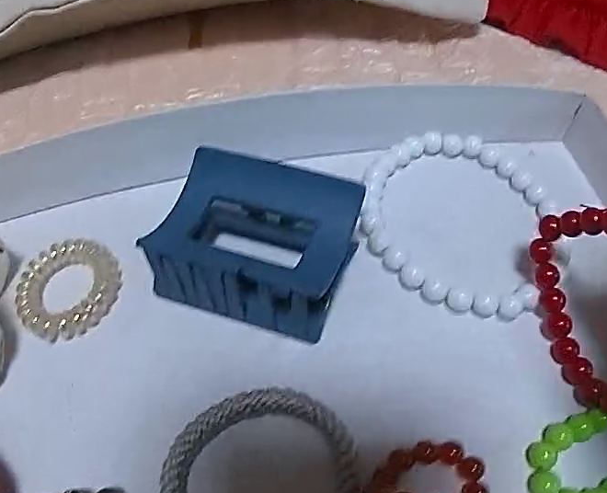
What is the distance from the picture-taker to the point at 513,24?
13.07 inches

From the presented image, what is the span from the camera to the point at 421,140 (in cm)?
24.8

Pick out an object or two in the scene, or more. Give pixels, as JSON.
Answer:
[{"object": "amber-red bracelet", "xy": [429, 485]}, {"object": "white bead bracelet", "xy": [456, 232]}, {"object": "grey hair tie", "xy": [258, 480]}]

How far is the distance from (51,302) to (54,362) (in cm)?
2.6

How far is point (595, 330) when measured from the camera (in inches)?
7.59

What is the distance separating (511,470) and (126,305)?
14.3 cm

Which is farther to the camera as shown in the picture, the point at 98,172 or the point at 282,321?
the point at 98,172

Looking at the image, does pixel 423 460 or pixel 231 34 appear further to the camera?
pixel 231 34

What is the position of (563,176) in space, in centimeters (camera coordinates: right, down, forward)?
(11.9, -3.8, 24.7)

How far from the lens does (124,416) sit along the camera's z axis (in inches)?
6.69

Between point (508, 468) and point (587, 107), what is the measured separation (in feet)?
0.578

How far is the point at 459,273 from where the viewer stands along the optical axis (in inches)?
8.13

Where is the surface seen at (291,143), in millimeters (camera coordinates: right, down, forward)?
(-6, -44, 238)

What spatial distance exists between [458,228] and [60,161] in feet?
0.535

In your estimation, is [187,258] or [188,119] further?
[188,119]

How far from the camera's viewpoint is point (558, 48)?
326 millimetres

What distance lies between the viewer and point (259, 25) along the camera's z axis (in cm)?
32.2

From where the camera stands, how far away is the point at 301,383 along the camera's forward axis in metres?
0.177
